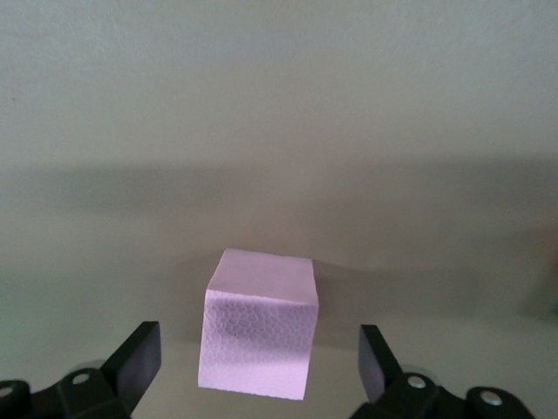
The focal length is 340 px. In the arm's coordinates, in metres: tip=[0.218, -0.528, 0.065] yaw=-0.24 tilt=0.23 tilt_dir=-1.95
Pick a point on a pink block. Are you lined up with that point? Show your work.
Pink block: pixel (261, 324)
Where the gripper would land: (260, 337)
Offset right in the image: about 0.000 m
Offset up in the image: about 0.007 m
Image right, in the arm's axes = (cos(yaw), sin(yaw)) = (cos(-0.24), sin(-0.24)) = (0.971, -0.238)
Image up, in the arm's axes = (-sin(yaw), cos(yaw)) = (0.238, 0.971)
Move = offset right * image right + offset up * image up = 0.000 * (0.971, -0.238) + 0.007 * (0.238, 0.971) = (0.002, 0.007) m
Goal = tip + move = (0.218, -0.528) + (0.002, 0.007) = (0.220, -0.521) m
Length of the move = sqrt(0.002^2 + 0.007^2) = 0.007 m
Lined up (within 0.02 m)? 0.007 < 0.02, so yes
